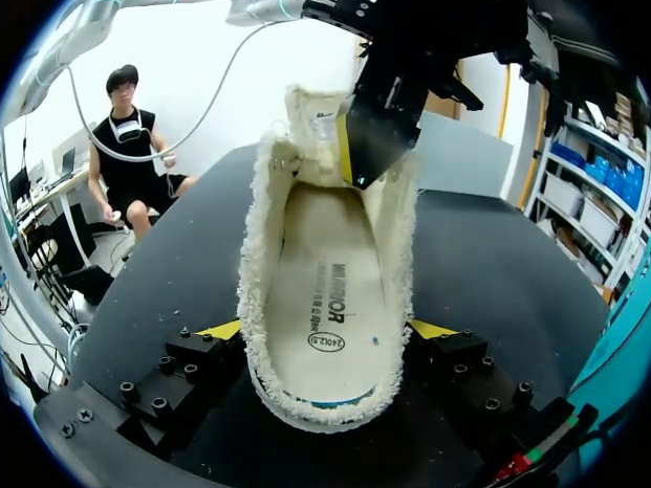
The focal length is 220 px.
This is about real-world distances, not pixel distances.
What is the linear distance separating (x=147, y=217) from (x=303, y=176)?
1085 mm

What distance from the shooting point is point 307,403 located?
0.069m

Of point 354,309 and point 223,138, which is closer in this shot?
point 354,309

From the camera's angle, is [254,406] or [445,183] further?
[445,183]

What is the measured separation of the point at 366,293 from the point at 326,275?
26 millimetres

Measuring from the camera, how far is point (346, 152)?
0.112 meters

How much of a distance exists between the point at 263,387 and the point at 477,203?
1.446 feet

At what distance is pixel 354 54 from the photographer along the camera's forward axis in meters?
1.053

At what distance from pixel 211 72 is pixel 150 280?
5.235 ft

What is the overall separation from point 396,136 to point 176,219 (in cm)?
25.9

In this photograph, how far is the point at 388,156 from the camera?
112mm

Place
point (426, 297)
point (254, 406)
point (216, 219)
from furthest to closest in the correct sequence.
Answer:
point (216, 219) > point (426, 297) > point (254, 406)

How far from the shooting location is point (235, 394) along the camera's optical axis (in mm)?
91

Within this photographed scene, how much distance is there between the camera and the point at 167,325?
11.6 centimetres

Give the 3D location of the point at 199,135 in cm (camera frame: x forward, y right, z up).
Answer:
(127.6, -91.2, 78.2)

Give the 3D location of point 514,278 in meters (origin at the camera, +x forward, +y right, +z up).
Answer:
(0.175, 0.206, -0.038)

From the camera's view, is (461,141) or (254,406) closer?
(254,406)

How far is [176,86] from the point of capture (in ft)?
3.292

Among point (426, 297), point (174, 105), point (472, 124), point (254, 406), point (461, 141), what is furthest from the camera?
point (472, 124)

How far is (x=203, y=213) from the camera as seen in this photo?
247 mm

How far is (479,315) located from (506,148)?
0.436 metres

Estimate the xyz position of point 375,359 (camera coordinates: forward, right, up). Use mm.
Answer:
(91, 23, -54)

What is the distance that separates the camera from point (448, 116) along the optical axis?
4.041 ft
